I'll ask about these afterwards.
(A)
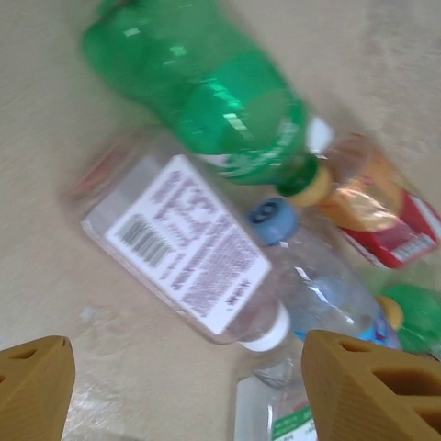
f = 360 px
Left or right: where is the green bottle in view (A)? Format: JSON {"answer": "right"}
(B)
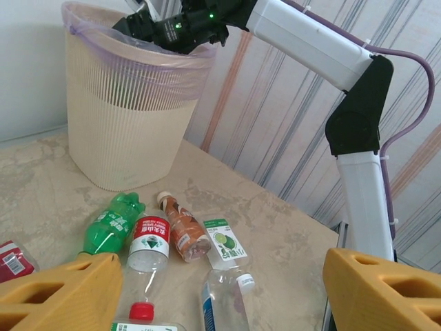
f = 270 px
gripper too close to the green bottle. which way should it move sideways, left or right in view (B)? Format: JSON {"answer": "right"}
